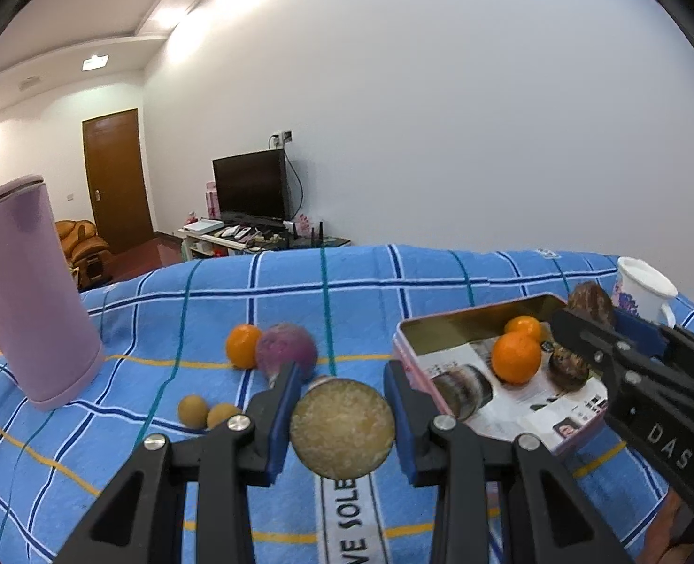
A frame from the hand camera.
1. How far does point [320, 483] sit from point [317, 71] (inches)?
70
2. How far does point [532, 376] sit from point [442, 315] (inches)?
4
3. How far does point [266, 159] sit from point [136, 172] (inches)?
122
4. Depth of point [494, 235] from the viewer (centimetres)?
114
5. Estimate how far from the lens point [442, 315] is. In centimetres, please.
24
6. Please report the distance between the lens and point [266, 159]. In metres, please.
1.59
